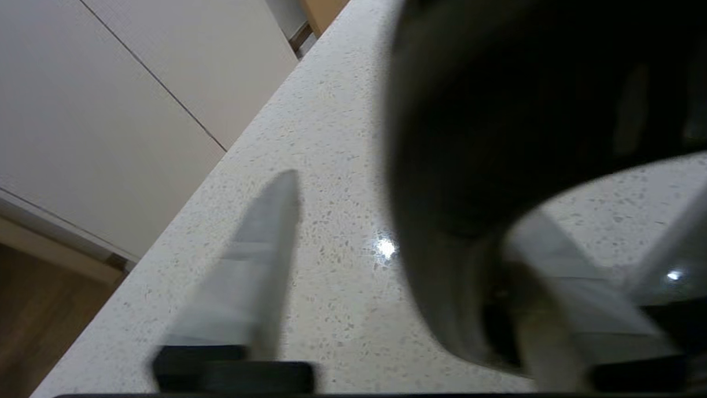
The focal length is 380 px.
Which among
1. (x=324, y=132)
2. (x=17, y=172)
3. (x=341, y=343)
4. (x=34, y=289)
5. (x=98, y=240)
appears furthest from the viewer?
(x=34, y=289)

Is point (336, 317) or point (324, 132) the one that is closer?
point (336, 317)

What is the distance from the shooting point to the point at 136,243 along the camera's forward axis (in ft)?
4.344

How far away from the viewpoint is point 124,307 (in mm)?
327

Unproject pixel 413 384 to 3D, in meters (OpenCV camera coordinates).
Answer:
(0.035, 0.108, 0.217)

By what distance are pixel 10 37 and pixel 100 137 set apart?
310mm

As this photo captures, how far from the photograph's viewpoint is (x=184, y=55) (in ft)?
4.317

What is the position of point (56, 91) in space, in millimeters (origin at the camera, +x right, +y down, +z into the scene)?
(-816, -295, 1032)

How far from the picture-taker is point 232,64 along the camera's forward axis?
1.483m

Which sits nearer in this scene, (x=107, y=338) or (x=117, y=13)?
(x=107, y=338)

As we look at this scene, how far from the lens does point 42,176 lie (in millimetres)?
1053

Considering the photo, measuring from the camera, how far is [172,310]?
30.6 centimetres

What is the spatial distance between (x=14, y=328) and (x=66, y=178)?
2.973 feet

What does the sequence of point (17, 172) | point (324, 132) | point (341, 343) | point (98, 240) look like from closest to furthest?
point (341, 343), point (324, 132), point (17, 172), point (98, 240)

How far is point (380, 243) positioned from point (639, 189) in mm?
170

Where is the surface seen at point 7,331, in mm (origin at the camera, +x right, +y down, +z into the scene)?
(-1426, 543, 1537)

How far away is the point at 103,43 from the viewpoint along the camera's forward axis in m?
1.094

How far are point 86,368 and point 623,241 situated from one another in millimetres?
408

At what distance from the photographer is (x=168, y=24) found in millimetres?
1242

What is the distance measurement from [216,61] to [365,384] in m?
1.454

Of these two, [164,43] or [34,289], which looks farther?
[34,289]

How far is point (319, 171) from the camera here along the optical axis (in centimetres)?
33.8

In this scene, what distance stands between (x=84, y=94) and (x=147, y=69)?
0.208m
